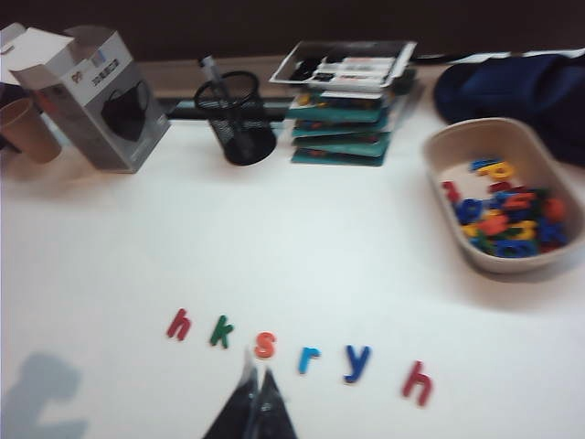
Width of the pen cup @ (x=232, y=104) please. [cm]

Approx. 7 centimeters

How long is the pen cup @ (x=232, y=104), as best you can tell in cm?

Approx. 12 centimeters

